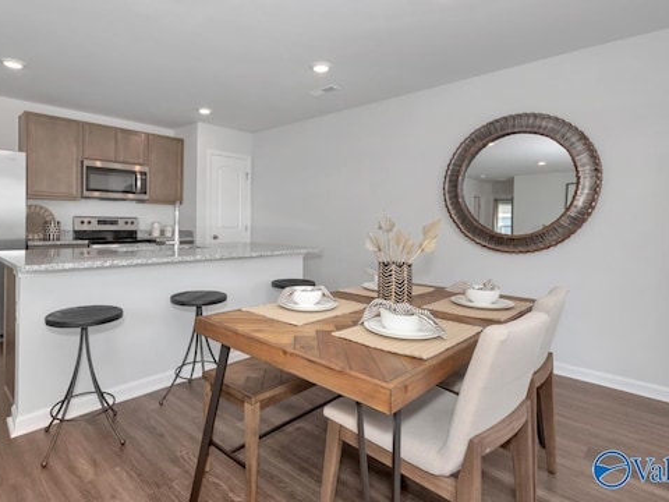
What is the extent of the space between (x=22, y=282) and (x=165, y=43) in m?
1.84

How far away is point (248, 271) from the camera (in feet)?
10.7

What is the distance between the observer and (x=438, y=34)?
2.75 m

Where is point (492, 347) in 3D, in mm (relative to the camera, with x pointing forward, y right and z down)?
(1142, 422, 263)

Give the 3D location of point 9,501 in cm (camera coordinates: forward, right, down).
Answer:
(151, -134, 103)

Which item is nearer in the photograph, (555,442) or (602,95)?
(555,442)

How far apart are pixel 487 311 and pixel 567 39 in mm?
2158

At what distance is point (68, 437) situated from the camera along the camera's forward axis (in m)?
2.01

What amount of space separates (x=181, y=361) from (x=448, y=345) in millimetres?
2145

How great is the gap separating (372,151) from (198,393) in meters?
2.89

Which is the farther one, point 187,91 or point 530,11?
point 187,91

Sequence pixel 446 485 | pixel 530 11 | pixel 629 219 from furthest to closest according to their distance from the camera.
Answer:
pixel 629 219, pixel 530 11, pixel 446 485

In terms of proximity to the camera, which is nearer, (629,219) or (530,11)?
(530,11)

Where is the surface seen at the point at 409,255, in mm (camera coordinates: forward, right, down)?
(1883, 331, 23)

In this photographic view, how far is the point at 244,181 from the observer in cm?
550

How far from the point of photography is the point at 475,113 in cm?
358

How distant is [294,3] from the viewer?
2299 millimetres

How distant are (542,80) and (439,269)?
5.59ft

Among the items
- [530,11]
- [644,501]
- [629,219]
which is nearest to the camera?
[644,501]

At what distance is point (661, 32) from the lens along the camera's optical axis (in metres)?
2.84

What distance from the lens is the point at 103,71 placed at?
3.16 m

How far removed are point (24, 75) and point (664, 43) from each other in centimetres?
482

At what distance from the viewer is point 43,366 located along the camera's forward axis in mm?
2130
